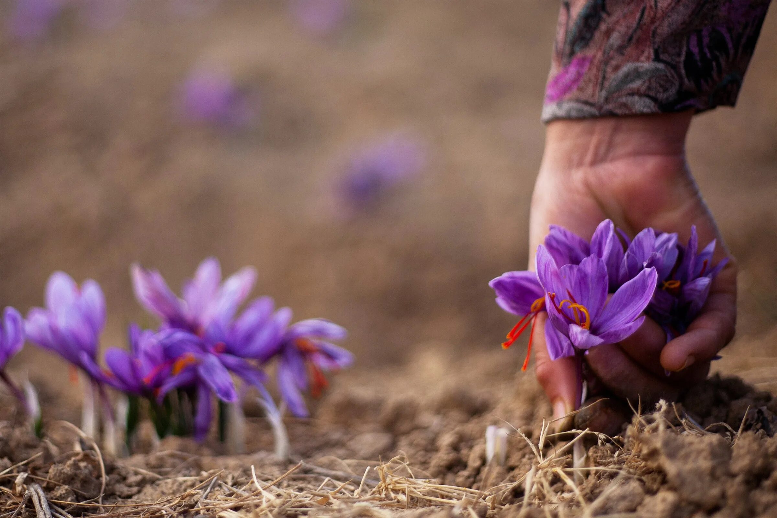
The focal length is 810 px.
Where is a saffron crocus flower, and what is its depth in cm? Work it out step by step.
Location: (196, 299)
Edge pixels: (135, 296), (247, 296)
Apparent span = 247 − 135 = 112 px
Physical span ≈ 5.2 cm
Distance from the camera = focal length × physical span / apparent span = 810 × 5.2 / 112 = 37.6 cm
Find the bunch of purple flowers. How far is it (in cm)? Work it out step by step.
Location: (608, 287)
Edge pixels: (498, 304), (724, 264)
Apparent span = √((724 − 498)² + (304 − 264)²) = 230 px
Physical span ≈ 8.4 cm
Distance from the camera = focal length × physical span / apparent span = 810 × 8.4 / 230 = 29.6 cm
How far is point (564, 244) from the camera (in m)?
0.299
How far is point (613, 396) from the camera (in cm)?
31.2
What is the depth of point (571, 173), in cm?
34.5
